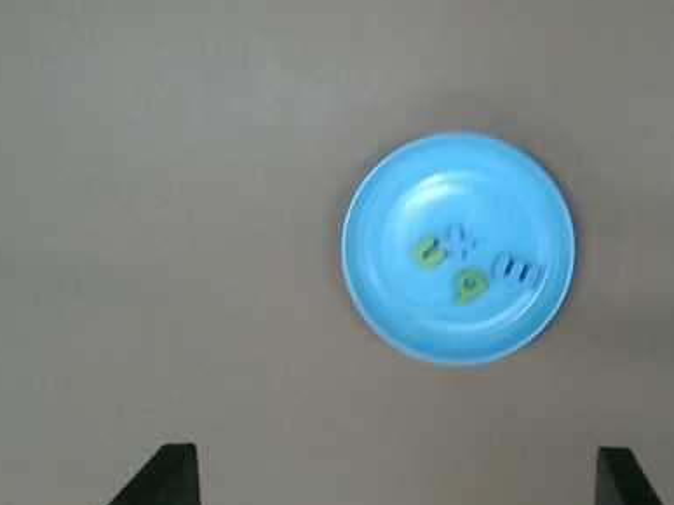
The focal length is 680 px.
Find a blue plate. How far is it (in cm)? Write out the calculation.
Pixel: (458, 180)
Opposite edges: (340, 249), (575, 249)
Apparent size = 575 - 340 = 235 px
Actual size: about 20.3 cm
Depth = focal length * actual size / apparent size = 680 * 20.3 / 235 = 58.7 cm
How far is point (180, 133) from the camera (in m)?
0.609
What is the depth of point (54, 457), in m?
0.655
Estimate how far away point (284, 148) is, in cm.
60.4
